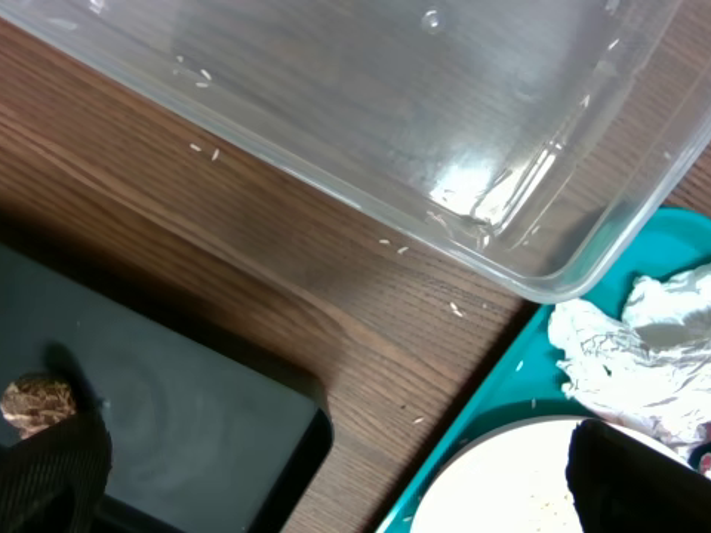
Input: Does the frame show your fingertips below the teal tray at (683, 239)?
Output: yes
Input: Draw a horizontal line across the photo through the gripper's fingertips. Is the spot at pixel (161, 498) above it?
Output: no
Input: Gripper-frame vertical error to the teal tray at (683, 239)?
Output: 0.030 meters down
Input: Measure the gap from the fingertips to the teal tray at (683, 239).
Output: roughly 0.261 meters
